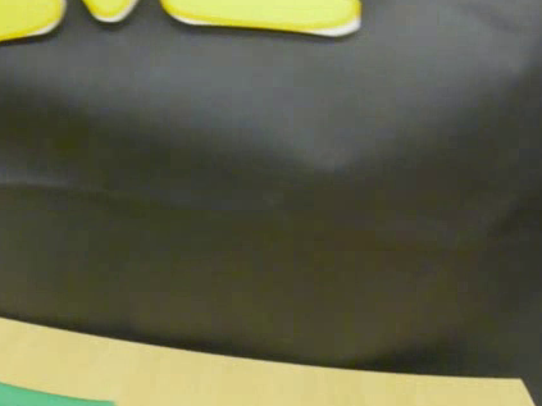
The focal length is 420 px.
<question>From where the camera stands, is the surface at x=361, y=9 or the surface at x=259, y=276 closer?</question>
<answer>surface at x=361, y=9</answer>
<question>What's the depth to the surface at x=59, y=12 (cm)? Digits only.</question>
<answer>29.1</answer>
<question>Quick sanity check: the surface at x=162, y=315 more than 30 centimetres out from the camera?</question>
<answer>Yes</answer>
<question>distance from camera to the surface at x=94, y=366 (cm)? Digits only.</question>
<answer>33.5</answer>
<question>From the camera, how far is the surface at x=210, y=103 (cm)? Digits only.</question>
<answer>31.6</answer>
<question>Estimate the camera's range to the surface at x=190, y=105. Give it in cm. Digits only.</question>
<answer>31.7</answer>
